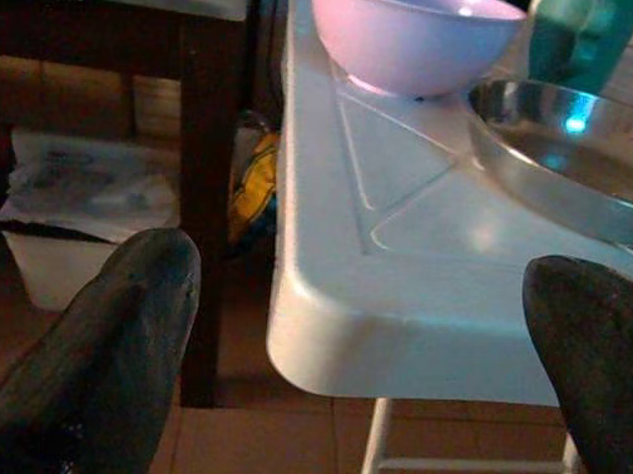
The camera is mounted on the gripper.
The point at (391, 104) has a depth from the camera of 12.4 in.
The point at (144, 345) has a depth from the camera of 2.8 in.
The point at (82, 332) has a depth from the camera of 2.6 in.
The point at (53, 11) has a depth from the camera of 19.1 in.
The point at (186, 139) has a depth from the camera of 23.0 in.
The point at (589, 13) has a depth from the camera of 13.4 in.
